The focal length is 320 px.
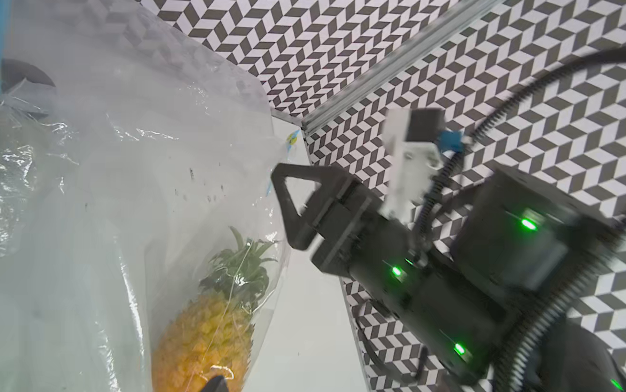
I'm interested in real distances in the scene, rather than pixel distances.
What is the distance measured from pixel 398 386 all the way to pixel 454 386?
70.4 cm

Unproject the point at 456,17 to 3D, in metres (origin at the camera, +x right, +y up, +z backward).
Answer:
(0.274, 0.319, -0.616)

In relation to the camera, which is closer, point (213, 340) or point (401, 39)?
point (213, 340)

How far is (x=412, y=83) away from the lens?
0.687 metres

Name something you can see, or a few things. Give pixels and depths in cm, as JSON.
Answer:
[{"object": "pineapple", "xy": [203, 338], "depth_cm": 33.2}]

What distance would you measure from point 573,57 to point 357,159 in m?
0.418

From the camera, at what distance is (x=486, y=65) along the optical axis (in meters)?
0.605

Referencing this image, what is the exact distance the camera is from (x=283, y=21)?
542 mm

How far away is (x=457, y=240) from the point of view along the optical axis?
7.95 inches

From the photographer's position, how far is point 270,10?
513 millimetres

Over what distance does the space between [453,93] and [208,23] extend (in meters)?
0.466

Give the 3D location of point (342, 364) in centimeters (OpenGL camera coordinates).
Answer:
(5.6, -30.2, -61.2)

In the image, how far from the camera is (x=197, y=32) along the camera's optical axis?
0.509 m

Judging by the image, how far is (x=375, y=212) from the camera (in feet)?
0.809

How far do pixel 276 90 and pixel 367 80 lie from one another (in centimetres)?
20.5

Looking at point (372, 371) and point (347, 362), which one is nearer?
point (347, 362)

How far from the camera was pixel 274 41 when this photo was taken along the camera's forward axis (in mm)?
577

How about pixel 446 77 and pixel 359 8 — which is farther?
pixel 446 77
